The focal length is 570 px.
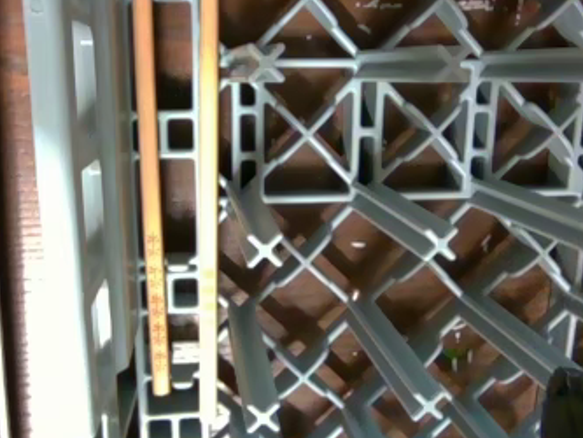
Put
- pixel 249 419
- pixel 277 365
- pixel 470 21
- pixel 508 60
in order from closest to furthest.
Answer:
pixel 249 419 < pixel 508 60 < pixel 470 21 < pixel 277 365

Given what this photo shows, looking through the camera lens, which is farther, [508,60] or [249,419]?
[508,60]

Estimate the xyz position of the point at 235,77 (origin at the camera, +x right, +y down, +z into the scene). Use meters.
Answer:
(-0.021, -0.053, 0.212)

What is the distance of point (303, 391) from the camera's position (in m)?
0.273

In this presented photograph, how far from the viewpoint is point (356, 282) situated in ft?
0.883

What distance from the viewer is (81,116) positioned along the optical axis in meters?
0.153

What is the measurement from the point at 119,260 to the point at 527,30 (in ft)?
0.616

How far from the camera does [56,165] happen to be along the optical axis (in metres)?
0.140

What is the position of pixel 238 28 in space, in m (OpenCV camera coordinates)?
(-0.022, -0.078, 0.231)

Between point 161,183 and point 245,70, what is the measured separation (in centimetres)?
6.2

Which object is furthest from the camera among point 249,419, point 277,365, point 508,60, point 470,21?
point 277,365

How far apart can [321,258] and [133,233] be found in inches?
3.42

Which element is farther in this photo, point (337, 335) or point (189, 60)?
point (337, 335)

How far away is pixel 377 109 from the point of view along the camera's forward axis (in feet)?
0.774

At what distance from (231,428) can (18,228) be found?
0.417ft

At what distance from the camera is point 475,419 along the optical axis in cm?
26.3

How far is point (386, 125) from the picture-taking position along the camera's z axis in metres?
0.242

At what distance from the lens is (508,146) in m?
0.254

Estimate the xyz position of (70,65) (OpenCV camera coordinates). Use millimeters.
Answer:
(-56, -39, 139)

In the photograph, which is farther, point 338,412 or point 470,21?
point 338,412

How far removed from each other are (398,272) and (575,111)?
0.100 m

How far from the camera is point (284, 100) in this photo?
234 millimetres

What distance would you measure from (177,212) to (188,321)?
5.0 cm
